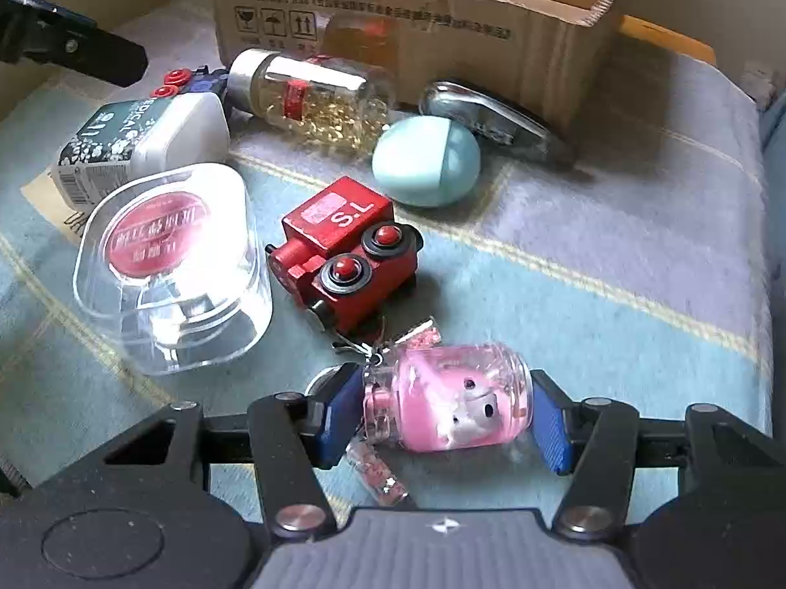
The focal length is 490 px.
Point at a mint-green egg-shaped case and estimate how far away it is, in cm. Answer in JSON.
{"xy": [426, 162], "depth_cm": 21.6}
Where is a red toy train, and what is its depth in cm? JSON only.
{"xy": [345, 251], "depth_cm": 17.6}
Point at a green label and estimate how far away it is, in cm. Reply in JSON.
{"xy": [131, 139], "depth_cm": 18.6}
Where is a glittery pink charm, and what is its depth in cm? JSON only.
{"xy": [378, 471], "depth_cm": 13.5}
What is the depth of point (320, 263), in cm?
17.0
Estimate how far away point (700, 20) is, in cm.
99.8
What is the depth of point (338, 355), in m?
0.175
